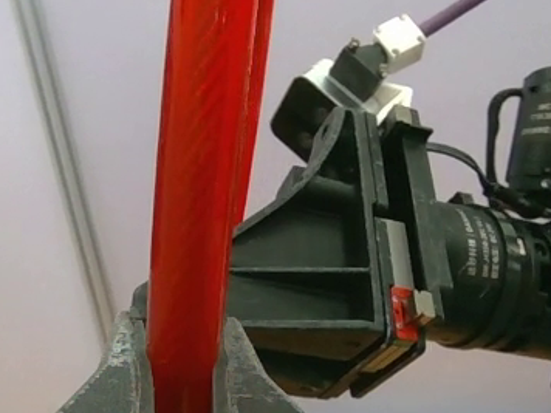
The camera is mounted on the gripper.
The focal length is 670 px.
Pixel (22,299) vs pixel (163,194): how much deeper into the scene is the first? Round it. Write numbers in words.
eighty-two centimetres

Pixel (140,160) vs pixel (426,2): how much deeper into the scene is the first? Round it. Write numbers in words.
twenty-one centimetres

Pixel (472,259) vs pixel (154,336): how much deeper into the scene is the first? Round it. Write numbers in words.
fifteen centimetres

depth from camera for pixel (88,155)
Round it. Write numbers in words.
one hundred centimetres

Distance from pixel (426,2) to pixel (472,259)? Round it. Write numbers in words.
fifty-six centimetres

